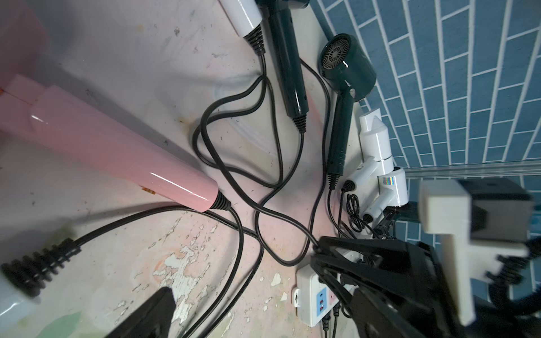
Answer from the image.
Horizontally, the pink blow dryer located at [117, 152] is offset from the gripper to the left.
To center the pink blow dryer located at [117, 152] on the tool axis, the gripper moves 3.8 in to the left and 1.9 in up.
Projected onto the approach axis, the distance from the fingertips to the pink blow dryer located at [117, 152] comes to 2.2 in.
